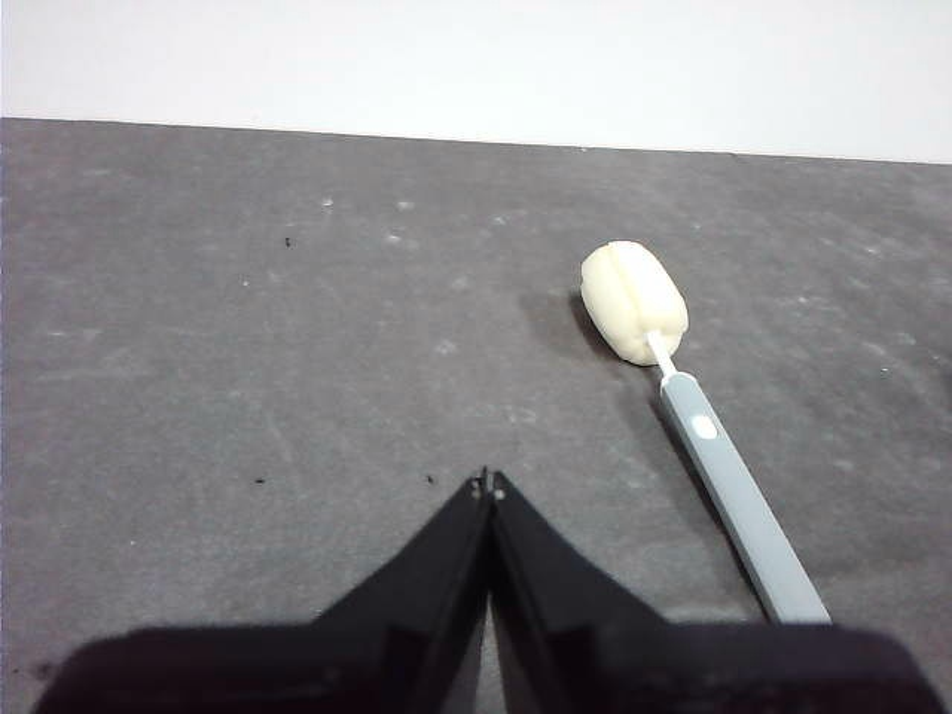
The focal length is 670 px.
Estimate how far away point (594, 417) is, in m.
0.353
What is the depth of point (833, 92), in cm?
79.7
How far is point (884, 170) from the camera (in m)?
0.825
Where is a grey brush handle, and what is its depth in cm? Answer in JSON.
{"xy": [784, 588], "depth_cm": 25.5}
